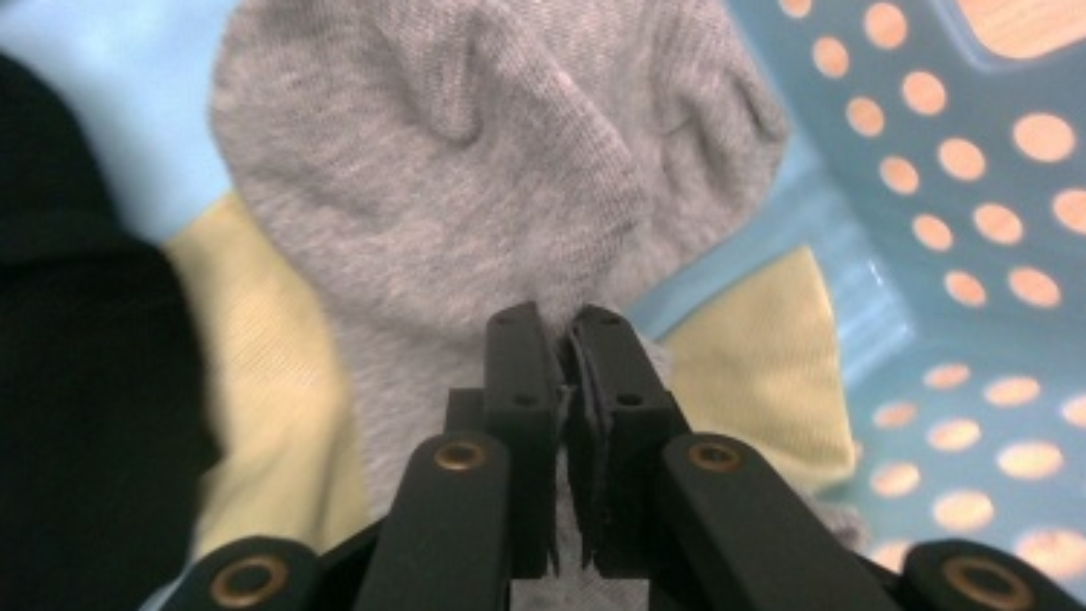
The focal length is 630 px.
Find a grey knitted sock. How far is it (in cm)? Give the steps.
Location: (487, 186)
Endpoints: (288, 257), (747, 63)
Apparent span = sqrt((747 - 288)**2 + (257 - 63)**2) = 498 px
Physical span ~ 8.6 cm
Distance from the camera = focal length * physical span / apparent span = 630 * 8.6 / 498 = 10.9 cm
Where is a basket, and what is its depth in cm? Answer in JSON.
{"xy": [965, 154], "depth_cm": 12.1}
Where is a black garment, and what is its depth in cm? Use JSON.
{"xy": [10, 360], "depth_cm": 11.2}
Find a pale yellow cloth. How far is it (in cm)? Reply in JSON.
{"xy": [270, 389], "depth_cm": 13.8}
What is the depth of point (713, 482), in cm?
6.8
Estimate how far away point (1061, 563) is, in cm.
9.2
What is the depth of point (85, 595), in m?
0.131
